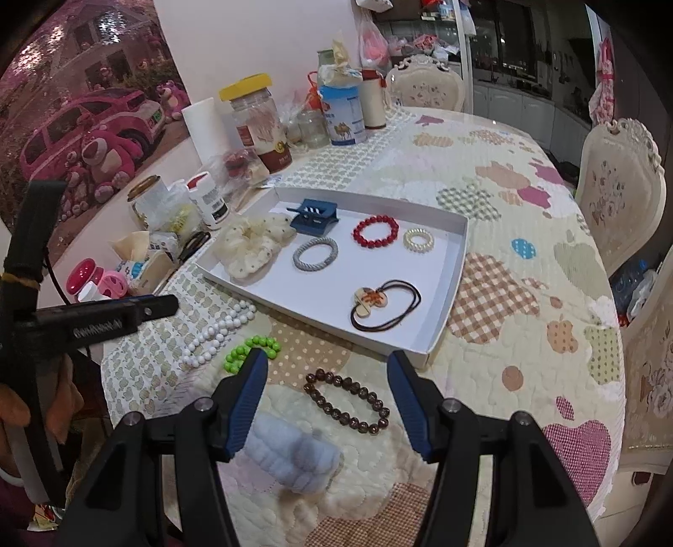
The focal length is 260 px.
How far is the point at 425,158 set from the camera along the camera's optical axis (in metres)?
0.48

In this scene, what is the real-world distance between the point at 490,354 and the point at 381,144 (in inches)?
22.01

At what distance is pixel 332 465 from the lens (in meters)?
0.16

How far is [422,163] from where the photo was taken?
18.56 inches

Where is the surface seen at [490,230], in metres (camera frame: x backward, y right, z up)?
(-0.312, 0.242, 0.083)

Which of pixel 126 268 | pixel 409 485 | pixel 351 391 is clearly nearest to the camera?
pixel 409 485

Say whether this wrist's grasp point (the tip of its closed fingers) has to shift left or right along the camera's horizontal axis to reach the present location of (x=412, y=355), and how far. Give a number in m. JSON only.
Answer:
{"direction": "right", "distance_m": 0.074}

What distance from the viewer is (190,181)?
40.9 cm

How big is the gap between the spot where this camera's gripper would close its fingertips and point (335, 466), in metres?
0.10

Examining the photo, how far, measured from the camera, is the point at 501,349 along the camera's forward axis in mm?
210

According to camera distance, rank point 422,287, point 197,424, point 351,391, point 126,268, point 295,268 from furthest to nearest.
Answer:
1. point 126,268
2. point 295,268
3. point 422,287
4. point 351,391
5. point 197,424

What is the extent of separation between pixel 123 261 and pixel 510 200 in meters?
0.74

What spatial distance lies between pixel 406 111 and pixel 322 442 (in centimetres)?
95.0

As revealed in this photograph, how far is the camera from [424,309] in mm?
259

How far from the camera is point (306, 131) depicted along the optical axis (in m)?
0.62

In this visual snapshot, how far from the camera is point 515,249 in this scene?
0.28 m

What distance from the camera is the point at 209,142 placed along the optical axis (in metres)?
0.48

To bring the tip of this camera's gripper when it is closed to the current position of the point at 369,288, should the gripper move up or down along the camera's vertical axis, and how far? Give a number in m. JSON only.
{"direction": "up", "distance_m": 0.036}

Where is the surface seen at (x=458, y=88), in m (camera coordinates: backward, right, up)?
(-1.007, 0.785, 1.167)

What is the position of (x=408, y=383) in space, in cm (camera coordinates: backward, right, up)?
(-9.0, 3.2, -3.7)

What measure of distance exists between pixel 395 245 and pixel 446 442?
0.29 meters

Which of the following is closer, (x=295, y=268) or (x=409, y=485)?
(x=409, y=485)

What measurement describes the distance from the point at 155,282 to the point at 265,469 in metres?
0.38

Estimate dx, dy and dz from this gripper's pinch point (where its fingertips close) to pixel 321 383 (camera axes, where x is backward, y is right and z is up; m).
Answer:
(-0.106, -0.003, -0.056)

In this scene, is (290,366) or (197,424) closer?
(197,424)

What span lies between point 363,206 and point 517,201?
28.7cm
